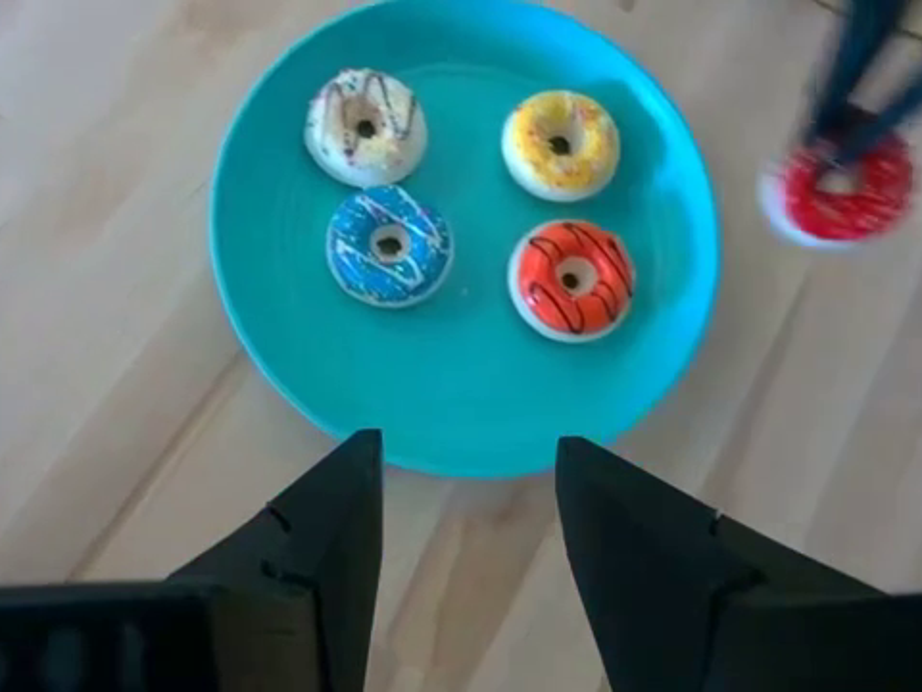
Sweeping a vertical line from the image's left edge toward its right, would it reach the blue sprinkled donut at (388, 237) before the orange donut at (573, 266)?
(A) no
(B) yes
(B) yes
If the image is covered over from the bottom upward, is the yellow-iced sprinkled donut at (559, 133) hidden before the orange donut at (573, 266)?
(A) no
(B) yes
(A) no
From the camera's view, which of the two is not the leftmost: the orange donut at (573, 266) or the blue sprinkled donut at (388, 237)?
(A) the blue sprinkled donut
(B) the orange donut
(B) the orange donut
